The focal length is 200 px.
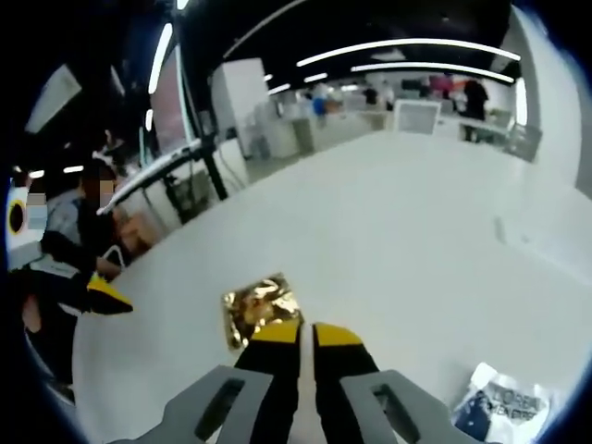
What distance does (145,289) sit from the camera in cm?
19.5

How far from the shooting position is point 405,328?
11.3cm

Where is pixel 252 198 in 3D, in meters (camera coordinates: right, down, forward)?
(-0.100, -0.061, 0.350)

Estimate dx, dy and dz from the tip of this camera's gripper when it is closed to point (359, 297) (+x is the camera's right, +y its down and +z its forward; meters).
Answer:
(0.029, -0.004, 0.017)

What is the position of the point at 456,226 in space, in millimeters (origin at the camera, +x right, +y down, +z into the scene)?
(173, -6, 181)

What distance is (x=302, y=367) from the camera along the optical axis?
0.106 metres

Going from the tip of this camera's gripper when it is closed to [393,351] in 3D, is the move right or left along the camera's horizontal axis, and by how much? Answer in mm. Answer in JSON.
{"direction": "right", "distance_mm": 45}

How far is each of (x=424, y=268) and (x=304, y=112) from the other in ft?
9.905

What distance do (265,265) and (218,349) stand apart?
0.098 metres

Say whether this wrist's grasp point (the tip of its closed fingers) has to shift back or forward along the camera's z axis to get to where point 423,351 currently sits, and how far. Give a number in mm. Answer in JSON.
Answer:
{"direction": "back", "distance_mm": 33}

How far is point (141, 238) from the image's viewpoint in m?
1.051

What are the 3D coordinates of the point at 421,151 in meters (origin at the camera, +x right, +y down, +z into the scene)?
(0.299, -0.211, 0.424)

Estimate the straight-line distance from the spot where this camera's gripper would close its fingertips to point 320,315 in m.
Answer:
0.014

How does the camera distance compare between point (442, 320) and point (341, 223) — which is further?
point (341, 223)

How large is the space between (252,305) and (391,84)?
5.049 metres

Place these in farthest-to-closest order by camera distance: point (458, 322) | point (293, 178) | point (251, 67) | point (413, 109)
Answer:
point (251, 67) > point (413, 109) > point (293, 178) > point (458, 322)

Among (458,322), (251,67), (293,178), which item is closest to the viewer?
(458,322)

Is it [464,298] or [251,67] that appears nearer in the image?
[464,298]

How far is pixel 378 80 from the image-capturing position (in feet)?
10.980

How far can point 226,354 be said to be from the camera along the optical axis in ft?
0.393

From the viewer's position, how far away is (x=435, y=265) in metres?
0.148

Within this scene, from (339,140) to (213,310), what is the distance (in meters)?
2.487

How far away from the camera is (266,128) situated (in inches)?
121.20

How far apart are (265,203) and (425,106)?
4.816 ft

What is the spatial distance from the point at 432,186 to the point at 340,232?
0.186 m

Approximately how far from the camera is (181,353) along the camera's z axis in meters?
0.119

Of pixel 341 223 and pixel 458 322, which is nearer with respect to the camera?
pixel 458 322
